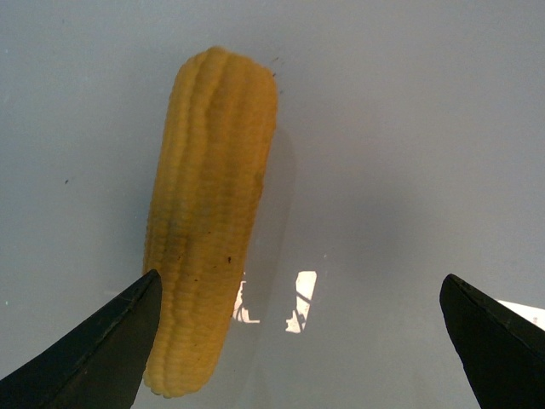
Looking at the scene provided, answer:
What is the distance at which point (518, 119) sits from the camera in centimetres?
20.2

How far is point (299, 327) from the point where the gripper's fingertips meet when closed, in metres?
0.105

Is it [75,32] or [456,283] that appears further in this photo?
[75,32]

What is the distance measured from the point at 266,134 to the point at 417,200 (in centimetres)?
10.4

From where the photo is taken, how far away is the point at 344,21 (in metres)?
0.198

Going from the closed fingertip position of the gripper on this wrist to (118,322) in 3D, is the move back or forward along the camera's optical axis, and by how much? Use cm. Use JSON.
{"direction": "back", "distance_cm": 2.4}

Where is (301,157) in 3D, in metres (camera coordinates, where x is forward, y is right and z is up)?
(0.195, 0.017, 0.029)

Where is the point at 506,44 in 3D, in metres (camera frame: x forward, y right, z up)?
(0.202, 0.141, 0.099)

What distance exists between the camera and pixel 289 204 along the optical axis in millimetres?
195

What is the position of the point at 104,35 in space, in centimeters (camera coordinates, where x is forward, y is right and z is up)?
(19.2, -9.7, 9.9)

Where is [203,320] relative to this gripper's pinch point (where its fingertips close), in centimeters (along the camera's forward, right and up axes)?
(4.0, -3.6, -2.4)

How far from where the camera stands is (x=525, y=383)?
0.071m

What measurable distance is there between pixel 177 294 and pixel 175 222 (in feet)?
0.095

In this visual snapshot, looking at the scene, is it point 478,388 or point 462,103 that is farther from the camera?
point 462,103

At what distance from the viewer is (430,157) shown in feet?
0.651

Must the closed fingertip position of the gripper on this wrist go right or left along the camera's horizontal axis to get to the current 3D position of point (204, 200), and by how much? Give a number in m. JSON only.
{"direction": "left", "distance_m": 0.035}

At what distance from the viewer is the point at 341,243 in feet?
0.643

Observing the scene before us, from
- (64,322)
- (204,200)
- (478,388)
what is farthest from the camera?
(64,322)

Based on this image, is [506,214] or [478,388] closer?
[478,388]

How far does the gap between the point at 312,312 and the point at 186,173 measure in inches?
4.33

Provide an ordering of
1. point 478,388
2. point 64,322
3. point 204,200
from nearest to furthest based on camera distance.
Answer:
point 478,388, point 204,200, point 64,322

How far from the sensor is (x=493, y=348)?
0.080 meters

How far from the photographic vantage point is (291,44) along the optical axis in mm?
196

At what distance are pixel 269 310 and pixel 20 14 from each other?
0.219 m

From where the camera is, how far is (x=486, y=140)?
0.657 feet

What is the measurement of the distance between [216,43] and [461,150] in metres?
0.156

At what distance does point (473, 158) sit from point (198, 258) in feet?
0.555
